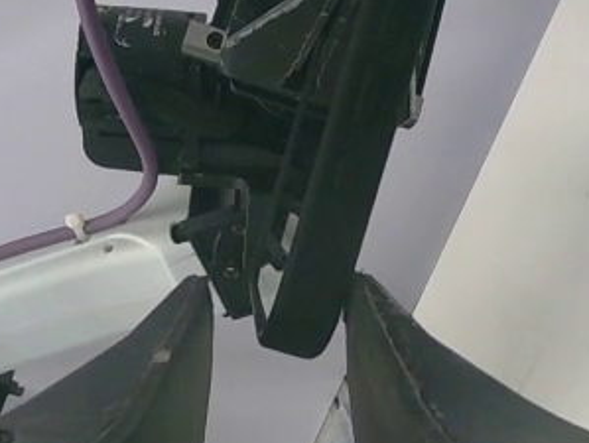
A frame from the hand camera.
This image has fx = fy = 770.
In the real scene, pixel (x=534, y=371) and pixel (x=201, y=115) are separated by 35.1 centimeters, point to point.
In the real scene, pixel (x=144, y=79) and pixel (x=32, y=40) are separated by 44.7 centimeters, point to point.
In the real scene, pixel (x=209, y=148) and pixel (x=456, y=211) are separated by 54.6 centimeters, point to point.
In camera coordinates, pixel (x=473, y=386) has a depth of 9.0 centimeters.
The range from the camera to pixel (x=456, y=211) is 83.5 centimeters.
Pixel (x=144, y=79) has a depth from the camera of 30.8 centimeters.
